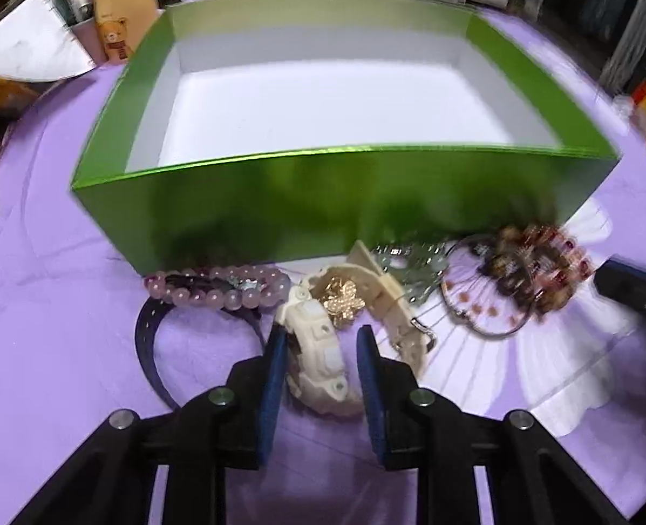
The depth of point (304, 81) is 9.5 in.
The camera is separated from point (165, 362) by 5.4 in.
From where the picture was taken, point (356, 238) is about 6.2 in away.
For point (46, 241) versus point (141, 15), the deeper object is point (141, 15).
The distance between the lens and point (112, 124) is 4.9 in.
